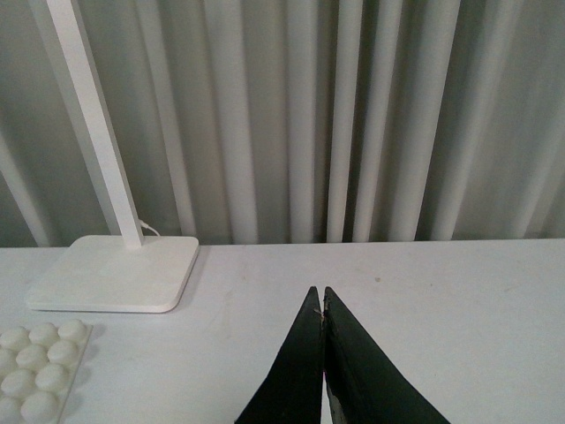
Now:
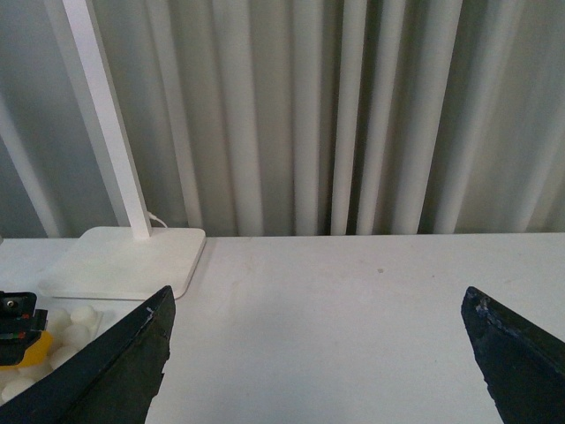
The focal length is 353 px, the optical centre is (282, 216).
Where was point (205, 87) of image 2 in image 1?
[197, 92]
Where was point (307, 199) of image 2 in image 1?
[303, 205]
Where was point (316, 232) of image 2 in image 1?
[312, 238]
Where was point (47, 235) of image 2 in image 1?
[36, 244]
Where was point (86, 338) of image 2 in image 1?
[73, 354]
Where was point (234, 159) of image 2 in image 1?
[227, 165]
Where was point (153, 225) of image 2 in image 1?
[144, 234]
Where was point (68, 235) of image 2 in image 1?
[58, 244]
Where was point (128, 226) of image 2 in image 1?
[119, 235]
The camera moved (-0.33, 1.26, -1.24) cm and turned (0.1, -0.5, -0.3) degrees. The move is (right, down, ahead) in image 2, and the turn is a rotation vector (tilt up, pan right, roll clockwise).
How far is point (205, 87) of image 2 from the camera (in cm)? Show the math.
Same point in image 1: (197, 92)
Lens distortion: small
With the camera's turn undone = (197, 92) rotated by (-0.1, 0.5, 0.3) degrees = (201, 93)
Shift in y = 93 − 87 = 6 px, too small to triangulate
Depth ≈ 54.1 cm
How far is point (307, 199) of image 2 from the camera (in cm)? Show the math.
Same point in image 1: (303, 205)
Lens distortion: small
With the camera's turn undone = (303, 205) rotated by (-0.1, 0.5, 0.3) degrees = (306, 206)
Shift in y = 206 − 199 = 7 px, too small to triangulate
Depth ≈ 61.8 cm
